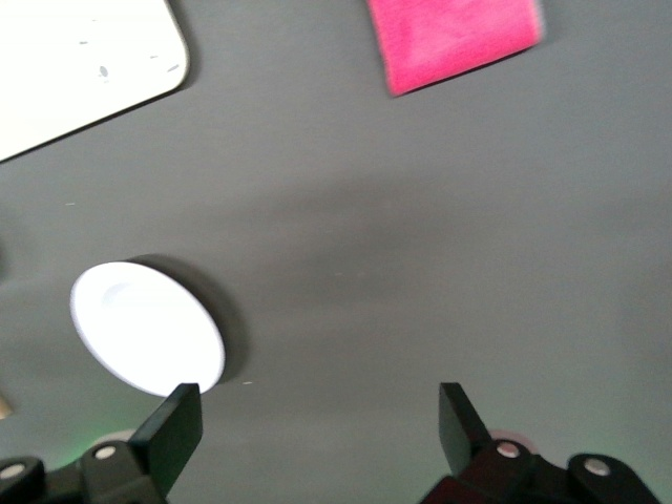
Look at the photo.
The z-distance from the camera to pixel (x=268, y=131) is 40.7 cm.
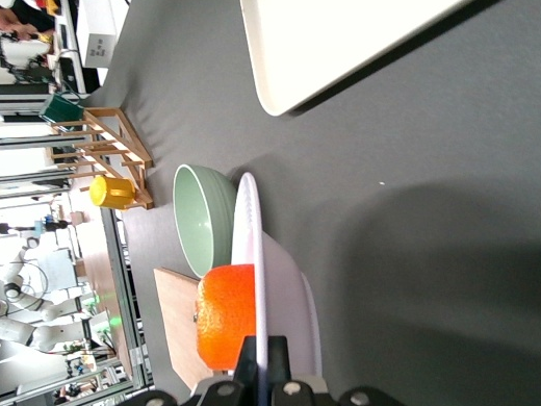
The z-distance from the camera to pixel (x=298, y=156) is 35.7 cm.
